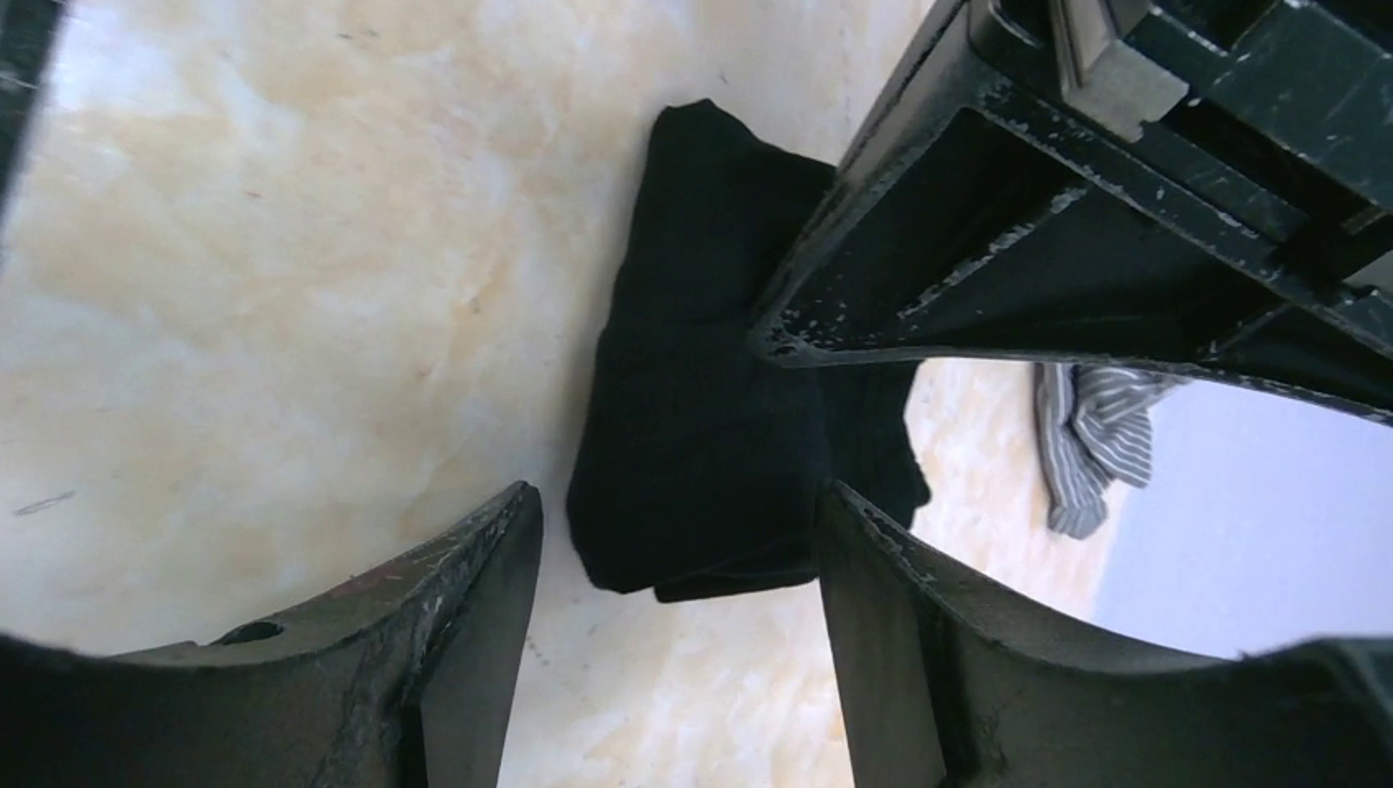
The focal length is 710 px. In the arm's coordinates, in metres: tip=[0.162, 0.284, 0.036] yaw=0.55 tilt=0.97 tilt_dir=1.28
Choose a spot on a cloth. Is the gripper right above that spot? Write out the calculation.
Cloth: at (718, 435)
Spot straight below the gripper: (665, 491)
Gap right in the image ≈ 0.013 m
Gap up in the image ≈ 0.010 m
Image right, in the arm's axes = (cos(yaw), sin(yaw)) = (cos(0.55), sin(0.55)) = (0.853, 0.523)
Image up, in the arm's axes = (-sin(yaw), cos(yaw)) = (-0.523, 0.853)
Move = gap right * image right + gap up * image up = 0.013 * (0.853, 0.523) + 0.010 * (-0.523, 0.853) = (0.006, 0.015) m
Target = tip + move = (0.162, 0.284) + (0.006, 0.015) = (0.168, 0.299) m
Length of the move = sqrt(0.006^2 + 0.015^2) = 0.016 m
Lined up (within 0.02 m)? 0.016 < 0.02, so yes
